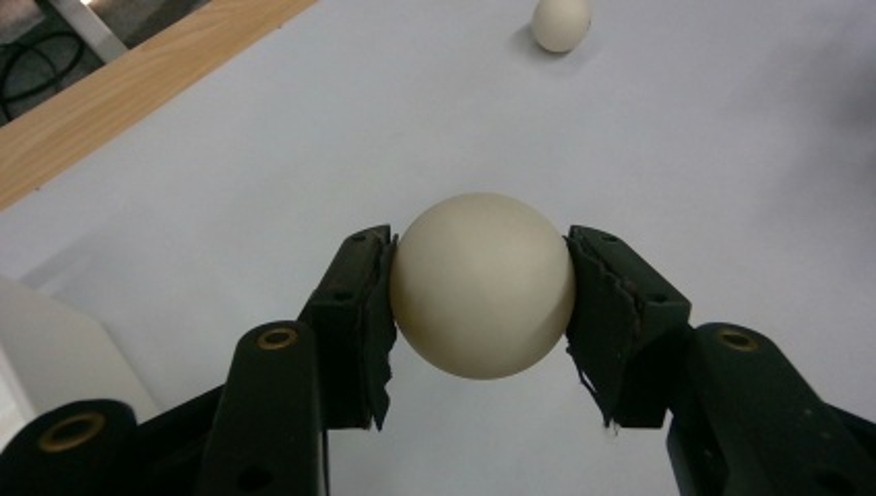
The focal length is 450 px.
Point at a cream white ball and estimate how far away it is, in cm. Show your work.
Position in the image: (560, 40)
Opposite edges: (532, 26), (587, 26)
Apparent span = 587 - 532 = 55 px
Physical span ≈ 3.7 cm
Distance = focal length * physical span / apparent span = 450 * 3.7 / 55 = 30.3 cm
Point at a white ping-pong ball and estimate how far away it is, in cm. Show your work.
Position in the image: (482, 275)
Opposite edges: (391, 286), (573, 286)
Apparent span = 573 - 391 = 182 px
Physical span ≈ 3.3 cm
Distance = focal length * physical span / apparent span = 450 * 3.3 / 182 = 8.2 cm
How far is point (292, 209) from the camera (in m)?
0.278
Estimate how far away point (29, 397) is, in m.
0.140
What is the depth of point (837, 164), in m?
0.283
